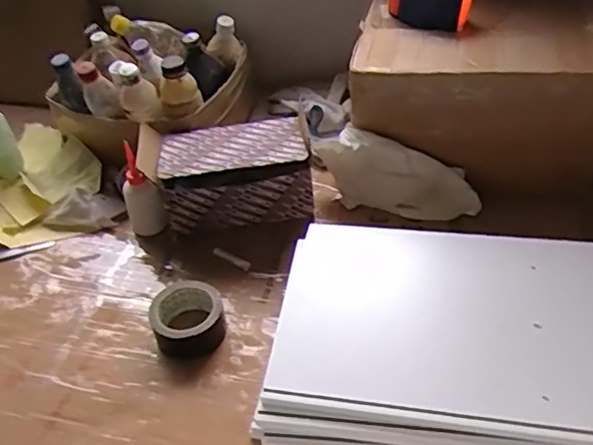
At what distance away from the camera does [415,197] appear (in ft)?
2.962

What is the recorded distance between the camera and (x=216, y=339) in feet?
2.442

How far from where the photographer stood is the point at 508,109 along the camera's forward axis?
79.4cm

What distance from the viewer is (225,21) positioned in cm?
90.5

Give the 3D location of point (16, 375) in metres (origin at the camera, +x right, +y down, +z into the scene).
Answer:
(-0.337, 0.184, 0.710)

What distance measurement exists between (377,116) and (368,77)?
0.067 meters

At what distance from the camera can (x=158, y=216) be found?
86.7cm

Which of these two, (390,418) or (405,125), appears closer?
(390,418)

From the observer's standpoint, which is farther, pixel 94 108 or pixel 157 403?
pixel 94 108

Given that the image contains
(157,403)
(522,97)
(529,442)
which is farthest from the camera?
(522,97)

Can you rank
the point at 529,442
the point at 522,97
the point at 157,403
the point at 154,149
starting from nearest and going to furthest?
the point at 529,442, the point at 157,403, the point at 522,97, the point at 154,149

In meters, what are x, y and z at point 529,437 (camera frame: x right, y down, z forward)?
(0.240, 0.222, 0.608)

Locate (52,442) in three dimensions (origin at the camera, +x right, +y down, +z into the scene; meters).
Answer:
(-0.275, 0.248, 0.666)

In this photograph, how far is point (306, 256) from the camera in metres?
0.767

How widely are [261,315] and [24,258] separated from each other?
1.121 ft

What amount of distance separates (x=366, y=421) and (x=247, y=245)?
0.381m

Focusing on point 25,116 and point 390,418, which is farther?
point 25,116

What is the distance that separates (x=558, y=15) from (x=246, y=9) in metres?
0.476

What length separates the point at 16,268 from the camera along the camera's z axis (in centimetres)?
82.7

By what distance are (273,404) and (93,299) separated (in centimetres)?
30.5

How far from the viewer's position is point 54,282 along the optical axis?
2.643 feet

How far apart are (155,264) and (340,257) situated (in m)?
0.294

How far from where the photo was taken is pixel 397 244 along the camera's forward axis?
0.775m
